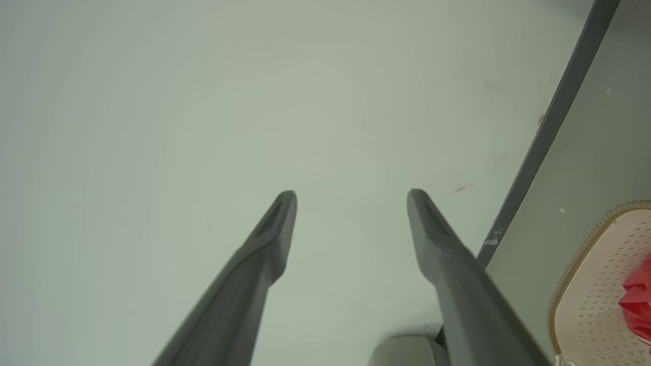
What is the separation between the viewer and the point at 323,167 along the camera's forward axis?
630mm

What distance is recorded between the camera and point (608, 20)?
1.452 feet

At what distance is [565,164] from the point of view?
0.558 metres

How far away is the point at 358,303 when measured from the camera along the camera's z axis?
990 mm

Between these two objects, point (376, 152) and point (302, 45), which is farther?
point (376, 152)

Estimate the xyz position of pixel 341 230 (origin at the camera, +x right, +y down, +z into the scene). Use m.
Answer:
(0.048, 0.129, 0.760)

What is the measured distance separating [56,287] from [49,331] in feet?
1.193

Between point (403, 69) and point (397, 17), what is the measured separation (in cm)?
8.4

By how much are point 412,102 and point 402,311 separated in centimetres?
80.9

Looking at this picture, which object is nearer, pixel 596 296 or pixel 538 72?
pixel 596 296

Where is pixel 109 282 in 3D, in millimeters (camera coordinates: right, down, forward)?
(-652, 303, 859)

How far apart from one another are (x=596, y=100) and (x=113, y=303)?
1391 mm

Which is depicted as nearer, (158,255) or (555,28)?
(555,28)

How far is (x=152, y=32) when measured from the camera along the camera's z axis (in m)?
0.456

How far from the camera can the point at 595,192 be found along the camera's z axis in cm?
48.8

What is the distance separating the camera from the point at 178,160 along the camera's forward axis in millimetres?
609

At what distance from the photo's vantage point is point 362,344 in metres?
1.195

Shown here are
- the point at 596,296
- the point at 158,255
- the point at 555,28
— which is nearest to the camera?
the point at 596,296

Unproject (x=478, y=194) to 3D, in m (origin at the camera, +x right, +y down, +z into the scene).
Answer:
(0.385, 0.030, 0.685)

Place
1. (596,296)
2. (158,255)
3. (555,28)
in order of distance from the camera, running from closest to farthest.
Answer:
(596,296), (555,28), (158,255)

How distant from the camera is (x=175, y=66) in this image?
0.490 metres

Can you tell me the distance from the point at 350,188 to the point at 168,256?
0.549 m

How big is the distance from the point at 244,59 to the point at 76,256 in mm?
738
